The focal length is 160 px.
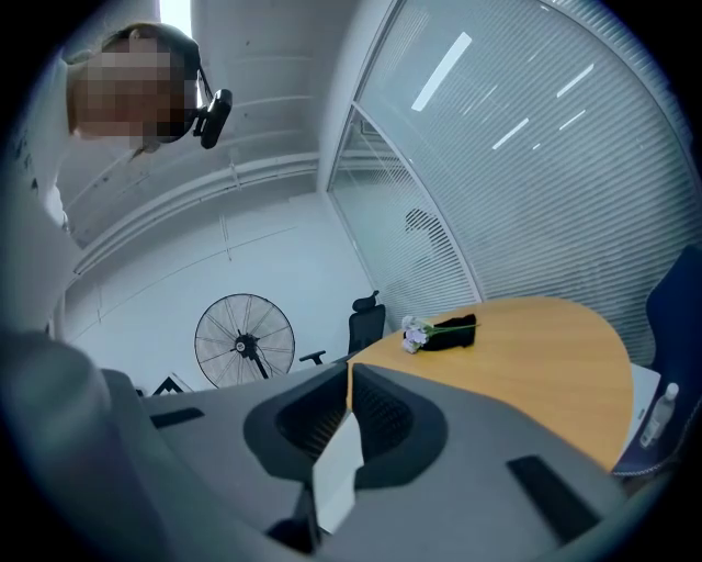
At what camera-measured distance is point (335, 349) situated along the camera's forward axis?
5.552ft

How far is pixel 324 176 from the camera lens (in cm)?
185.3

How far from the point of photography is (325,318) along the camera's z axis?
1748mm

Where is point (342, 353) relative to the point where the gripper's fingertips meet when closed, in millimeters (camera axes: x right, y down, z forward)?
(-100, 753, 1590)

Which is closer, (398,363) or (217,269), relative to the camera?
(398,363)

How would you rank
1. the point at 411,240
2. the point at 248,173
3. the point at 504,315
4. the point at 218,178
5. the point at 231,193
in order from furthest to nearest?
the point at 231,193
the point at 248,173
the point at 218,178
the point at 411,240
the point at 504,315

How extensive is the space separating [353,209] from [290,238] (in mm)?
856

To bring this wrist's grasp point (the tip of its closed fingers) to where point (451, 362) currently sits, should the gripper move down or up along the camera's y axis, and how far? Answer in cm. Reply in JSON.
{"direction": "down", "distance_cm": 19.8}

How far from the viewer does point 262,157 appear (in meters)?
1.837

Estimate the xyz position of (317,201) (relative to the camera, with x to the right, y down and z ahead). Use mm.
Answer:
(-489, -1095, 2139)

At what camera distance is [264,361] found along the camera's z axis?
108.3 centimetres

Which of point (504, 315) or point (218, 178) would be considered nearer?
point (504, 315)

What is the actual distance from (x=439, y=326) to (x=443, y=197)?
2.165 ft

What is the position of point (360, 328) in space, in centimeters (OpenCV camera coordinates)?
(7.1, 45.2, 148.4)

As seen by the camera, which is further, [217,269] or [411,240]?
[217,269]

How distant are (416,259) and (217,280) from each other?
2.039 m

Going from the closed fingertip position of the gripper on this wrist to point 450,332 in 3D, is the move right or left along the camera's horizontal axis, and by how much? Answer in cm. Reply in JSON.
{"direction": "right", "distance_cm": 37.8}

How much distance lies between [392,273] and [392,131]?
42.32 inches

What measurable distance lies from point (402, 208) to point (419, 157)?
344 millimetres

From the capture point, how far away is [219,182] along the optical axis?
1.391 metres

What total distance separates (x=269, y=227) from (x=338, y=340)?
159.3cm

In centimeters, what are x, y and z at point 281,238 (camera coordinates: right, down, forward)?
(-86.6, -50.1, 187.6)

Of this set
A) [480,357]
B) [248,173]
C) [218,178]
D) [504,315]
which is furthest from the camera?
[248,173]

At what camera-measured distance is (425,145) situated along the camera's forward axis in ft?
2.294

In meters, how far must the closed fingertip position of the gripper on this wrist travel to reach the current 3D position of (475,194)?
0.878

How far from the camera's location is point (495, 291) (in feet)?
2.197

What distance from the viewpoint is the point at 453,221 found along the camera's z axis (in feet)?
2.492
